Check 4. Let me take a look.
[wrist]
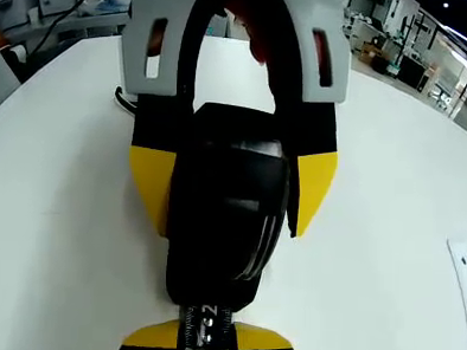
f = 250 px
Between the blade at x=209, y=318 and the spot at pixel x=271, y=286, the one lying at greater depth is the spot at pixel x=271, y=286.
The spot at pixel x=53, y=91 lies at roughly 0.259 m from the camera.
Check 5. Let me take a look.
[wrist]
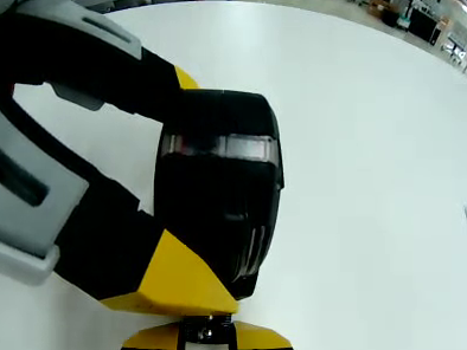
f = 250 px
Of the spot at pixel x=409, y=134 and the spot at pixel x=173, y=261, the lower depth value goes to the spot at pixel x=173, y=261.
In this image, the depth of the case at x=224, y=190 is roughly 0.075 m.
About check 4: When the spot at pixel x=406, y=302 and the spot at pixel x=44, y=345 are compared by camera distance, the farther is the spot at pixel x=406, y=302.
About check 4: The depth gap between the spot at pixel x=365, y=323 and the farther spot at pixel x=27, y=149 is 0.053 m.
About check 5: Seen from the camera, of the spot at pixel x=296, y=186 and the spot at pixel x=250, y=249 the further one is the spot at pixel x=296, y=186.
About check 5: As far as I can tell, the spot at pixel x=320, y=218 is 0.159 m from the camera.
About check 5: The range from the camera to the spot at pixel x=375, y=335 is 0.115 m.
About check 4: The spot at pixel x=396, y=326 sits 0.128 m from the camera.
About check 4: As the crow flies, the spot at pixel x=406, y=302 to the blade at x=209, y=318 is 0.157 m.
